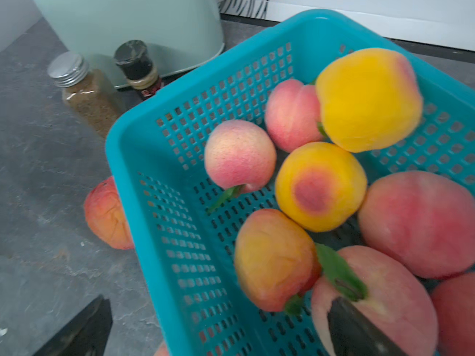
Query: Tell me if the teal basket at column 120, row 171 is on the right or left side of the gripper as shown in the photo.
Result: left
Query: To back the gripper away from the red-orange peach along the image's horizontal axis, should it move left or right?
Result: right
